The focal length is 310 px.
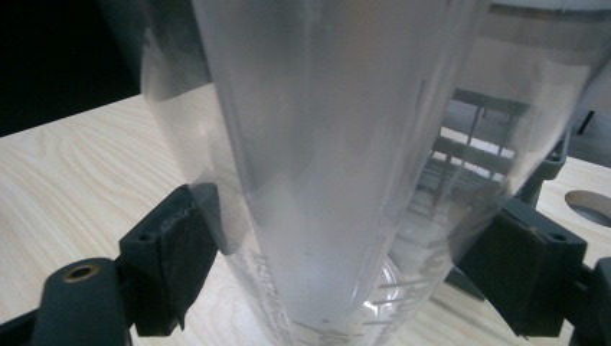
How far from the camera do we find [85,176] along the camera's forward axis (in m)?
0.30

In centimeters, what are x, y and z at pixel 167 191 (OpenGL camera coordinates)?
(-12.6, -1.7, -28.8)

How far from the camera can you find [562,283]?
65 millimetres

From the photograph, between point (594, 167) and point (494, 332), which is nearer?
point (494, 332)

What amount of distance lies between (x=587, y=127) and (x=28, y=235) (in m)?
2.34

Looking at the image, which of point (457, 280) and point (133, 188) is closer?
point (457, 280)

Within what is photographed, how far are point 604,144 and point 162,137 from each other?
2.08m

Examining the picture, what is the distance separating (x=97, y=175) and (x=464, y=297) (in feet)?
1.10

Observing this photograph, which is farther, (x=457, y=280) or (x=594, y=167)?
(x=594, y=167)

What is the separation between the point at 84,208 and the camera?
26.8cm

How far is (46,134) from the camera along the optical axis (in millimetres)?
369

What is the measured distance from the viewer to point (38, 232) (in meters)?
0.24

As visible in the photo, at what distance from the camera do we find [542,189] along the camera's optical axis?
0.966 feet

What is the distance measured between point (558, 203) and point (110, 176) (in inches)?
16.51

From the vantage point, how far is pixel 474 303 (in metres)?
0.20

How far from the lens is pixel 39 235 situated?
0.24 meters

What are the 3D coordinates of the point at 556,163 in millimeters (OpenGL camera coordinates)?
(116, 4, -144)
